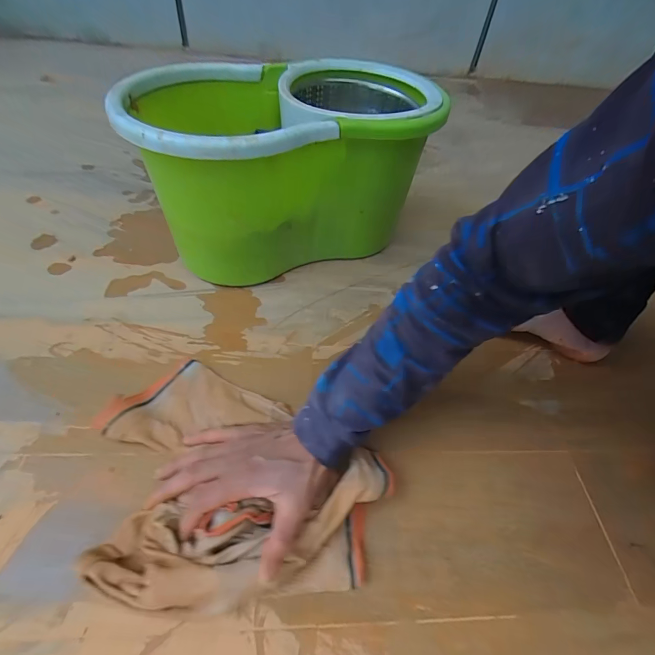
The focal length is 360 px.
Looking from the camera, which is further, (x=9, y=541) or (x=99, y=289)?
(x=99, y=289)

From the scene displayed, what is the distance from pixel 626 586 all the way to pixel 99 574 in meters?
0.481

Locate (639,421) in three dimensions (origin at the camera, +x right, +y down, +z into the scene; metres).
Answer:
(0.421, 0.126, 0.488)

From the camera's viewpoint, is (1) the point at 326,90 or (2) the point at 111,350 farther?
(1) the point at 326,90

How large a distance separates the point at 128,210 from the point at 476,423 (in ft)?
2.203

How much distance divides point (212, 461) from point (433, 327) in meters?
0.245

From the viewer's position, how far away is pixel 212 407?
41.9 cm

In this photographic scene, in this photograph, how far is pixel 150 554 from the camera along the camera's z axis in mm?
316

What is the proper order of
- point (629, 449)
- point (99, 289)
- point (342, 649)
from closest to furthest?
point (342, 649) → point (629, 449) → point (99, 289)

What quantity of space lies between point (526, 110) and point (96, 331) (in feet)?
4.653

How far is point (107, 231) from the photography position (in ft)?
2.024

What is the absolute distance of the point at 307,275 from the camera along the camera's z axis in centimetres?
58.8

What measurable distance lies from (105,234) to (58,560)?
1.580 feet

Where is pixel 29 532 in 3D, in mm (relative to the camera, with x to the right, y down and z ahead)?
(-277, 190, 336)

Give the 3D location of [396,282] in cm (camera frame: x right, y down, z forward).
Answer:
(11.5, -7.4, 59.9)

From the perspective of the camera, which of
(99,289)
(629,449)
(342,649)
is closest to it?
(342,649)

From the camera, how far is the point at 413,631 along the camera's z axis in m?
0.314

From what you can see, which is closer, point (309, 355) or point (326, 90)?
point (309, 355)

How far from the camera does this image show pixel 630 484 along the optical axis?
41.8cm

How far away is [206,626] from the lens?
30.5 cm

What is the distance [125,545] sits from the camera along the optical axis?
332 millimetres

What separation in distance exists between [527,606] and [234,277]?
507mm

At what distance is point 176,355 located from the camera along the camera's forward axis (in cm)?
47.2
